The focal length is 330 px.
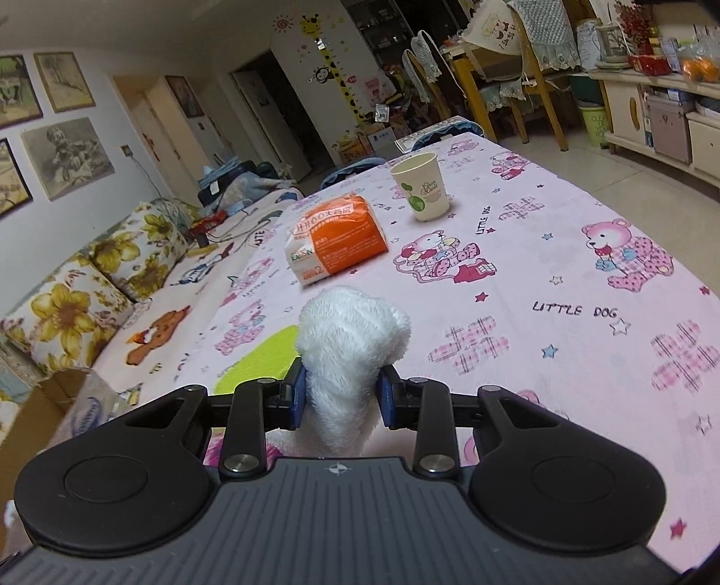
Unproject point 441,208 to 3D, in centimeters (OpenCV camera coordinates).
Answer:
(11.5, -9.2, 36.7)

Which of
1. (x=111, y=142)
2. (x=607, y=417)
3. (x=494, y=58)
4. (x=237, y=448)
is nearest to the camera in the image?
(x=237, y=448)

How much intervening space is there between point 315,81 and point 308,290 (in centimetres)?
336.8

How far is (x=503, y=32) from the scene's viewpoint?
1.000 m

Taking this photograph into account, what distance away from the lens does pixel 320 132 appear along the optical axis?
129.83 inches

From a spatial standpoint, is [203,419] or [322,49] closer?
[203,419]

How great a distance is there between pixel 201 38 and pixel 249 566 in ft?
11.324

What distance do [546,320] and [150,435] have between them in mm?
209

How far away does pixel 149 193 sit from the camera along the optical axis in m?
1.625

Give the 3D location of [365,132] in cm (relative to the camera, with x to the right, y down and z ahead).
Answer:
(24.4, -157.5, 314.4)

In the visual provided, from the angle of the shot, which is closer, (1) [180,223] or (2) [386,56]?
(1) [180,223]

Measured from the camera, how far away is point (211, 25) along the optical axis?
212.0 centimetres

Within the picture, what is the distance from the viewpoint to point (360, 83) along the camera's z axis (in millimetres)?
2958

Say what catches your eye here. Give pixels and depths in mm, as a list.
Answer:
- desk (562, 269): 207 mm
- white fluffy plush (348, 355): 106 mm

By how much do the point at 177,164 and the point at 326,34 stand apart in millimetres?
2013

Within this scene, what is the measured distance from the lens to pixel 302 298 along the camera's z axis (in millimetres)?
360

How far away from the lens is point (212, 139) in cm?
252.2

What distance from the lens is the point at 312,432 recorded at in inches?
4.29
